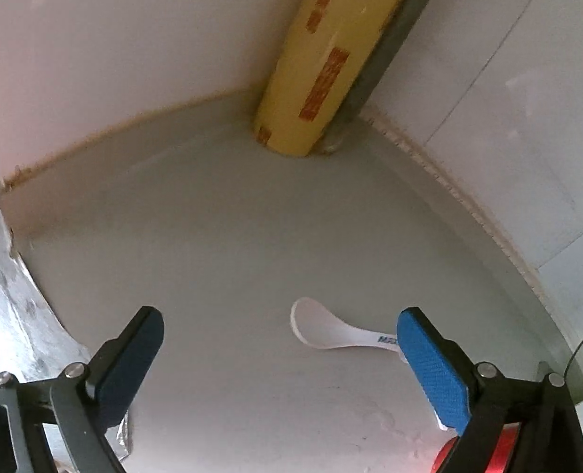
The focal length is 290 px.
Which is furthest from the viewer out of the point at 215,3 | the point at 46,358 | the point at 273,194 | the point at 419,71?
the point at 419,71

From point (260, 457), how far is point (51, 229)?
0.243 metres

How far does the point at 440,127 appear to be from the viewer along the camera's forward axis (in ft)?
1.198

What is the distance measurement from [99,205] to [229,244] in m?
0.125

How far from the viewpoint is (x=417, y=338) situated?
0.294ft

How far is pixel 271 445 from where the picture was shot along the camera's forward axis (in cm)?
16.7

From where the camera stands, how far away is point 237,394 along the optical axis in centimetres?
18.0

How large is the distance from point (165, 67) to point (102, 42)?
74mm

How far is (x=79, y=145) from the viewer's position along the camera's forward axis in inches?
7.17

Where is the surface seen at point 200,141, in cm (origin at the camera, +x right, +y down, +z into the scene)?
(-10.2, -10.7, 30.3)

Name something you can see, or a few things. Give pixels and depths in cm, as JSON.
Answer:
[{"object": "white spoon", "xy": [328, 330], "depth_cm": 23.6}, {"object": "counter", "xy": [232, 243], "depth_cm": 25.0}]

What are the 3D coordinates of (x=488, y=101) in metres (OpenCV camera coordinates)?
(0.277, -0.183, 0.300)

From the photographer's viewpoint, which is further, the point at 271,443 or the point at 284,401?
the point at 284,401

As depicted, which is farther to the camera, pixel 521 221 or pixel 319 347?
pixel 521 221

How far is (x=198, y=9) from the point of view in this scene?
7.03 inches

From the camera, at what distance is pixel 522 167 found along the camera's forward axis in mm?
312

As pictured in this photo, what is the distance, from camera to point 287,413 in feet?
0.607

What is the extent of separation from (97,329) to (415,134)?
45.8 centimetres
